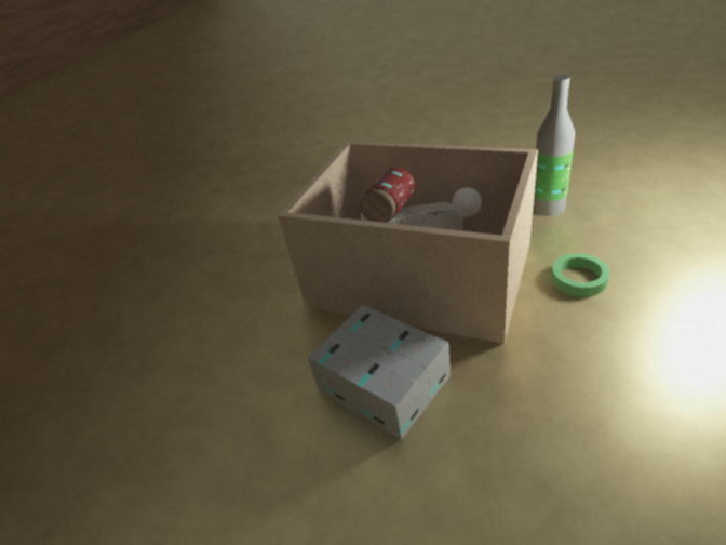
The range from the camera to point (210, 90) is 225.2cm.
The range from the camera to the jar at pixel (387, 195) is 85.6cm.
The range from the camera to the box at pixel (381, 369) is 73.8cm.
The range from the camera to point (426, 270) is 80.9cm.
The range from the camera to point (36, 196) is 161.6cm.
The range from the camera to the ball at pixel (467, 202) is 92.5cm.
